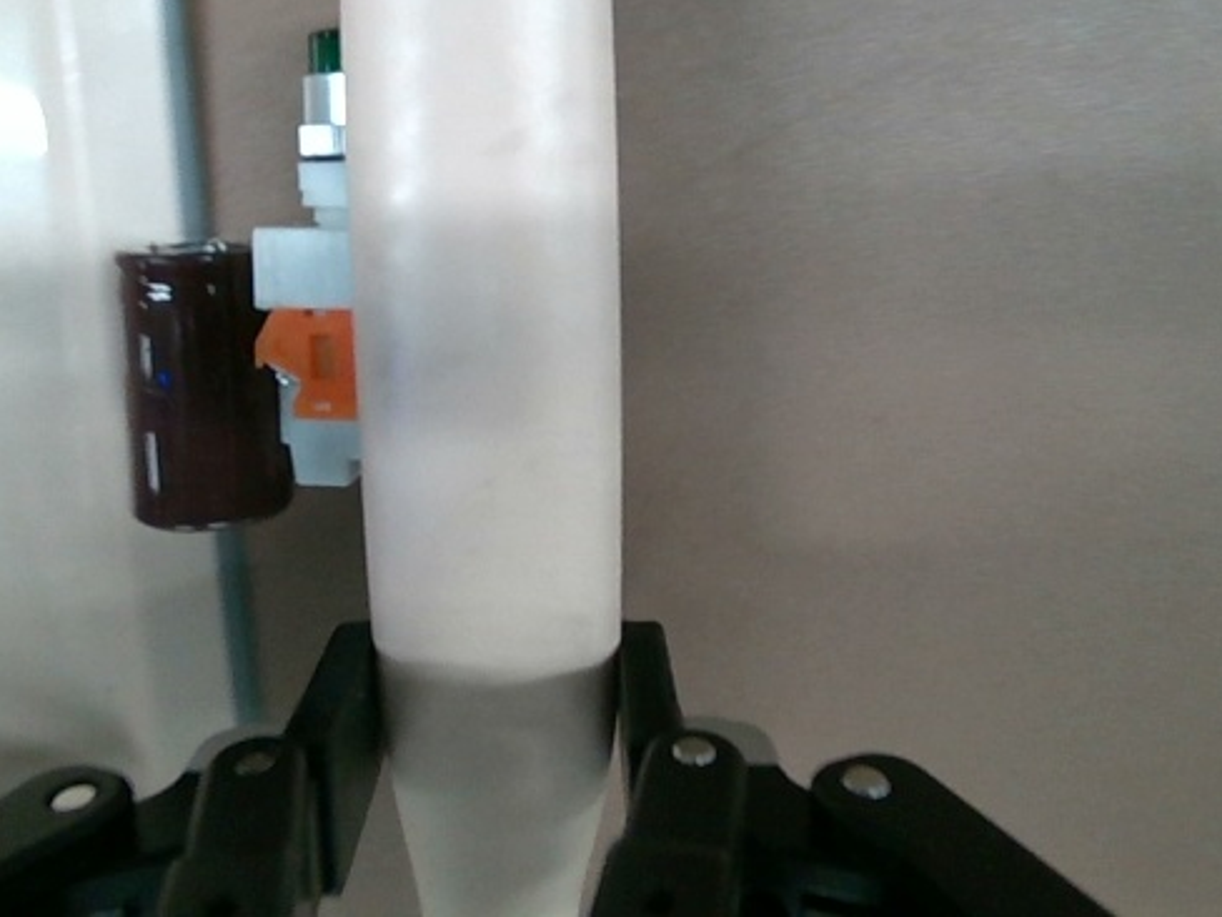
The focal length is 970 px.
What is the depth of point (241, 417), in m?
0.177
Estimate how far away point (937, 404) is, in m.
0.190
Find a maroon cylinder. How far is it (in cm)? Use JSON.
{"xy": [206, 384], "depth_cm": 17.5}
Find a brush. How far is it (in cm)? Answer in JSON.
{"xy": [489, 291], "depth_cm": 12.8}
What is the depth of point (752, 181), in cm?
18.6
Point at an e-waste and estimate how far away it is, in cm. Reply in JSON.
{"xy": [269, 379], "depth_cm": 17.9}
